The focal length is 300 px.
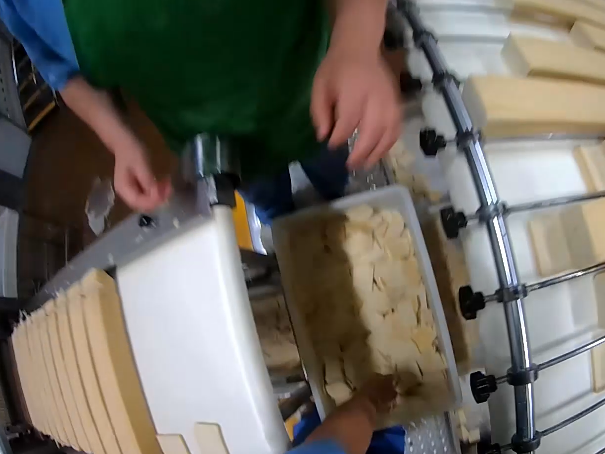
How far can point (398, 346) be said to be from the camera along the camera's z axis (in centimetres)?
76.1

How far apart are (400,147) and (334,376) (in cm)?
99.9

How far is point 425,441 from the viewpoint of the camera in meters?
0.986

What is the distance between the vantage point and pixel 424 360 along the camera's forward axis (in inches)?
29.02

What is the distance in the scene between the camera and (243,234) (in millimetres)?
1322

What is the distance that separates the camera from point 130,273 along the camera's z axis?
1.632 feet

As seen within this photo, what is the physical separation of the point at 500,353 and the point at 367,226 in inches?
24.13

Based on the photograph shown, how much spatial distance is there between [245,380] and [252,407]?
40 mm

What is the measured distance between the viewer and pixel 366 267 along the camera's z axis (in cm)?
81.7

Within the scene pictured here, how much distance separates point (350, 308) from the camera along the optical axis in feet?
2.630

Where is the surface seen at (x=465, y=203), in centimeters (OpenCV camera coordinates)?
(19.4, -3.3, 32.9)

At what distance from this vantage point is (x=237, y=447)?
36.8cm

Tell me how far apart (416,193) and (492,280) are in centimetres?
102.8

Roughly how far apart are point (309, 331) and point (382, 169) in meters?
0.778

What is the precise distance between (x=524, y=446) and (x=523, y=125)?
16.46 inches

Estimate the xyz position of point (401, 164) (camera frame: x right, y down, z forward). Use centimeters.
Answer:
(43.0, -28.3, 127.7)

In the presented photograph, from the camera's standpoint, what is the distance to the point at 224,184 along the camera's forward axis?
1.568 feet

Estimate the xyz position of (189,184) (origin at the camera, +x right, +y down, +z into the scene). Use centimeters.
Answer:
(-18.6, -7.1, 47.3)
